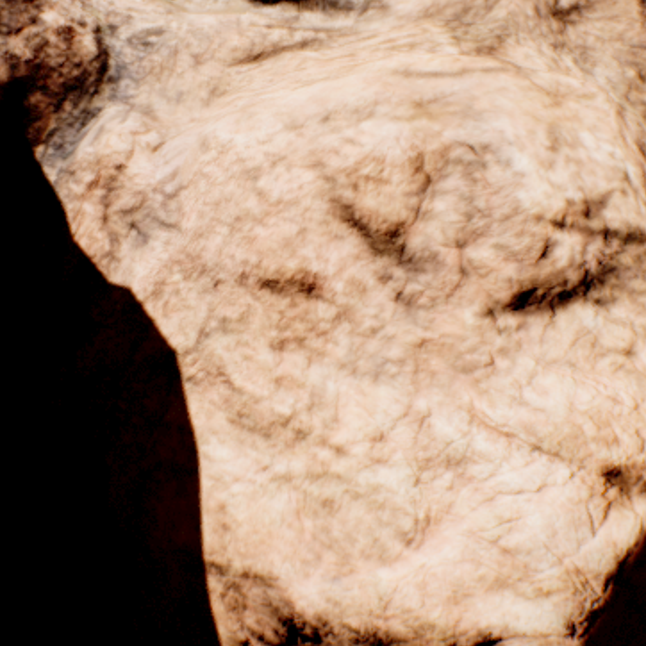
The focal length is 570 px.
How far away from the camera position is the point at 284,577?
2665 mm

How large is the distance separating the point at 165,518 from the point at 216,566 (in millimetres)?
378

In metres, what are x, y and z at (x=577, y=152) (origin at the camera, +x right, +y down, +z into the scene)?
(1.08, -0.75, 2.52)

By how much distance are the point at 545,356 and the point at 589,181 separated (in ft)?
2.55

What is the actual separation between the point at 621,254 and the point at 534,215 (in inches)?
14.9

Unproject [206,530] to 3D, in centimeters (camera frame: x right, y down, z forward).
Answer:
(-57, 96, 287)

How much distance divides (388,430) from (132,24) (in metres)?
3.74

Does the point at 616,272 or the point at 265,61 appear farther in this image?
the point at 265,61

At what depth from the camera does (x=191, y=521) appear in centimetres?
292

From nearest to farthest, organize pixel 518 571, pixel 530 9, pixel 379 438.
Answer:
pixel 518 571 < pixel 379 438 < pixel 530 9

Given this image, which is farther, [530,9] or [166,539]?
[530,9]

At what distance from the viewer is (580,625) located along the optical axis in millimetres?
2338

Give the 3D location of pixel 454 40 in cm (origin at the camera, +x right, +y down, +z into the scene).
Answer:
(79, -171, 333)

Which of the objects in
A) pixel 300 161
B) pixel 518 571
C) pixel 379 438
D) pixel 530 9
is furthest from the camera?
pixel 530 9

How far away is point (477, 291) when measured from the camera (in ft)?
8.14

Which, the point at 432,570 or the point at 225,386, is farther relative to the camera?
the point at 225,386

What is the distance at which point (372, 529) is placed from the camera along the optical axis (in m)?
2.53

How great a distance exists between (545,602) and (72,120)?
388 centimetres

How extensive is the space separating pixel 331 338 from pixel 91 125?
8.33 ft

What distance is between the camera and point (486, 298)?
2.46 metres

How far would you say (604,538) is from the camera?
2324 millimetres

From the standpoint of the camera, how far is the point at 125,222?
3.54 meters

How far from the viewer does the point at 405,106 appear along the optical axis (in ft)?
8.85
